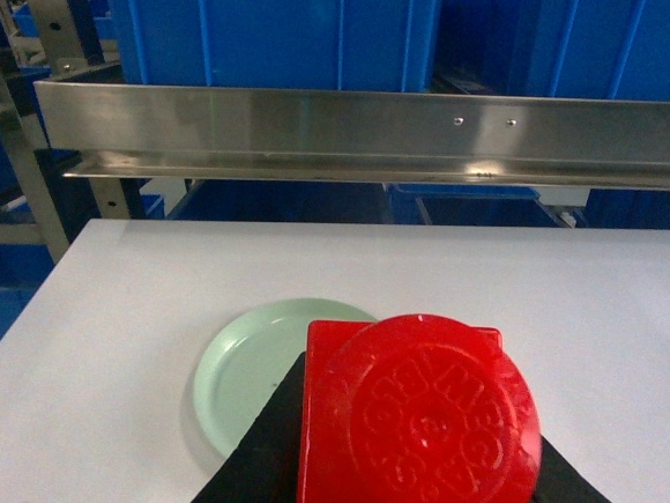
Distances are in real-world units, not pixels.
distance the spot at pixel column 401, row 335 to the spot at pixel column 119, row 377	405 mm
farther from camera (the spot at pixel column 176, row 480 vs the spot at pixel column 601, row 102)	the spot at pixel column 601, row 102
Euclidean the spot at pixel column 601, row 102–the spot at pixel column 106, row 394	560 mm
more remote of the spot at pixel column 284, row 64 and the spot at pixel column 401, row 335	the spot at pixel column 284, row 64
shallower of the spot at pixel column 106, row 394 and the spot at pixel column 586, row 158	the spot at pixel column 106, row 394
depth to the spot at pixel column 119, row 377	406 mm
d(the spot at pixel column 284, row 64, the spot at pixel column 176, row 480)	386 mm
